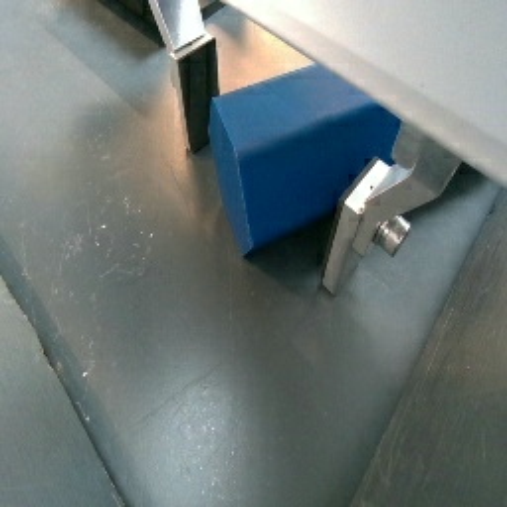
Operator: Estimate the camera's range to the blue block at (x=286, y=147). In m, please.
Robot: 0.106
